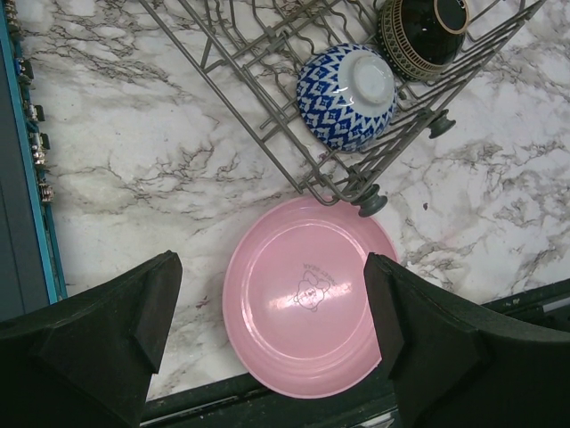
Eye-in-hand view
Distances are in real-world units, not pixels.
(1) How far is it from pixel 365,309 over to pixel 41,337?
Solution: 36.6 cm.
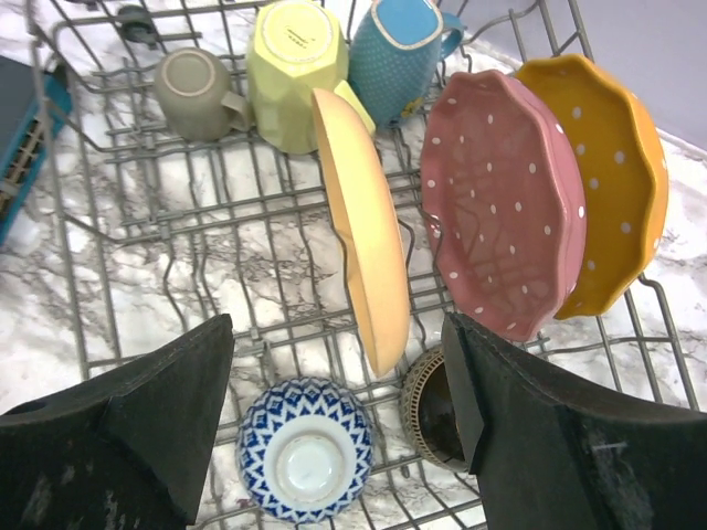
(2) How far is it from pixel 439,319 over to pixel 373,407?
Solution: 10.1 cm.
